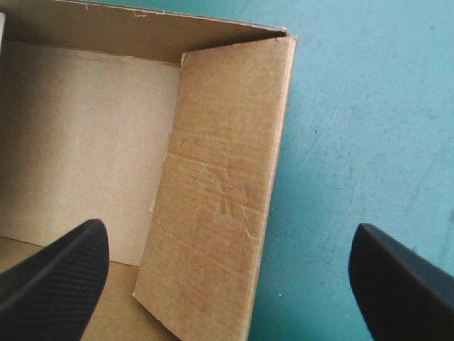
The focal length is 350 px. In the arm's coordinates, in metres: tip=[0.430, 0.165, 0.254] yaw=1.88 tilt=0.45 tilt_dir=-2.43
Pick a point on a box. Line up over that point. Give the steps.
Box: at (142, 115)
Going straight down, the gripper lands at: (249, 222)
Offset right in the picture ≈ -0.106 m
Offset up in the picture ≈ 0.074 m
Picture right, in the arm's axes = (cos(yaw), sin(yaw)) = (cos(1.88), sin(1.88)) = (-0.304, 0.953)
Picture up, in the arm's axes = (-sin(yaw), cos(yaw)) = (-0.953, -0.304)
Move = offset right * picture right + offset up * picture up = -0.106 * (-0.304, 0.953) + 0.074 * (-0.953, -0.304) = (-0.038, -0.124) m
Goal = tip + move = (0.430, 0.165) + (-0.038, -0.124) = (0.392, 0.041) m
Distance to move = sqrt((-0.038)^2 + (-0.124)^2) = 0.130 m
Lined up before the move (within 0.02 m)? 0.130 >= 0.02, so no
